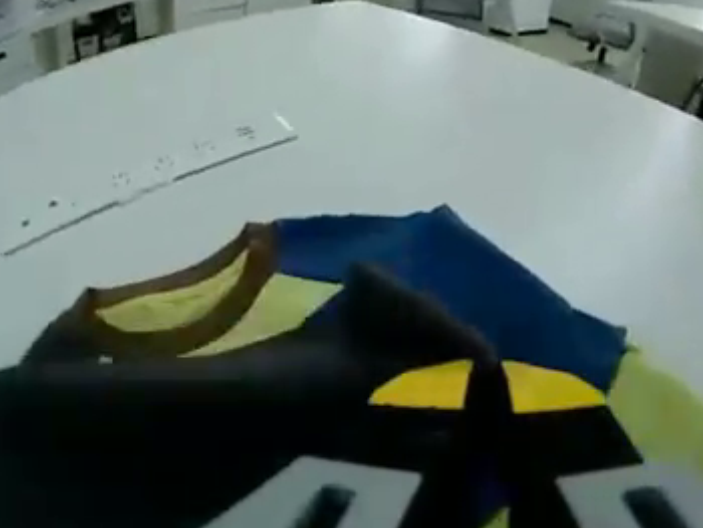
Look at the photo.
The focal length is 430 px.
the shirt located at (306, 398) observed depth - 166 millimetres.
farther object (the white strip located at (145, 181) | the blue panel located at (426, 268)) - The white strip.
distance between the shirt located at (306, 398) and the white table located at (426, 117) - 305 millimetres.
